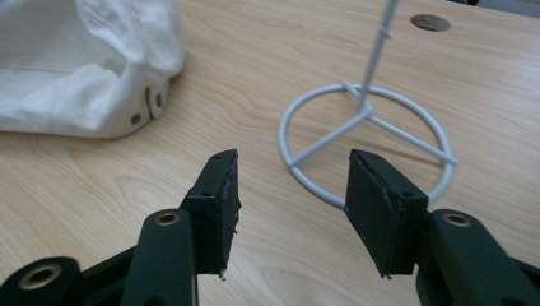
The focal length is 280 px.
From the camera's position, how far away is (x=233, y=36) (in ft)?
1.115

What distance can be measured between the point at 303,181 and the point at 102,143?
0.550 feet

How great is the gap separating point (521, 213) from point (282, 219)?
0.527ft

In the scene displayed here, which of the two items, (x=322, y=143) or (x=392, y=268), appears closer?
(x=392, y=268)

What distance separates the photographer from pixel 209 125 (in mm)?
240

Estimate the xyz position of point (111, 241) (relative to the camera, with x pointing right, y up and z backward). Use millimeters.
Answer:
(-100, -56, -174)

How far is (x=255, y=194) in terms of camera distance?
0.643 feet

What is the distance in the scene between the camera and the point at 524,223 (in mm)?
180

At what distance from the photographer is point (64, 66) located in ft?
0.893

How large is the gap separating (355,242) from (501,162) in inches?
5.49

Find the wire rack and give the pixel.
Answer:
(366, 111)

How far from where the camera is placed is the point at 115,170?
21.0 centimetres

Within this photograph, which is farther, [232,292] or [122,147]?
[122,147]

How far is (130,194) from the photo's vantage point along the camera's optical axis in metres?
0.196

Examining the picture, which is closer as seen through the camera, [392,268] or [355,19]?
[392,268]

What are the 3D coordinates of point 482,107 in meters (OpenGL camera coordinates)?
(0.195, 0.041, -0.252)

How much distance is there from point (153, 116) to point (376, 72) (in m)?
0.225

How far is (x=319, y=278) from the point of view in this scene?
15.9 cm
